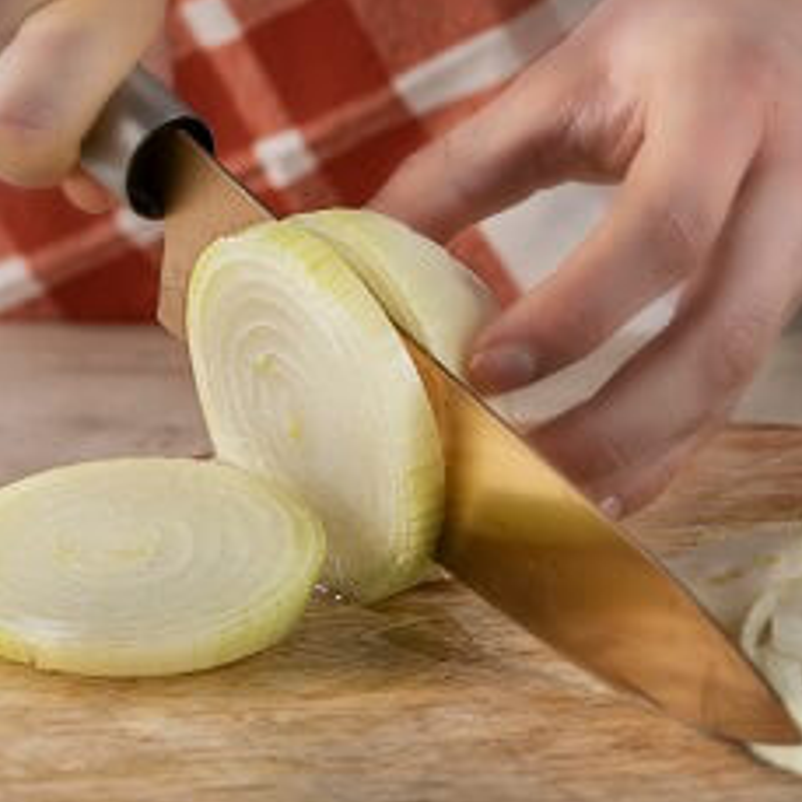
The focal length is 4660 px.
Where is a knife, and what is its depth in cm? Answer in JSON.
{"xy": [481, 464], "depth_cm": 95.7}
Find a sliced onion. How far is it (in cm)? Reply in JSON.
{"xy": [127, 569], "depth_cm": 95.0}
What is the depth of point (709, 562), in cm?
99.4
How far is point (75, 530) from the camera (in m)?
0.960
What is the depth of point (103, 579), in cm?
94.8
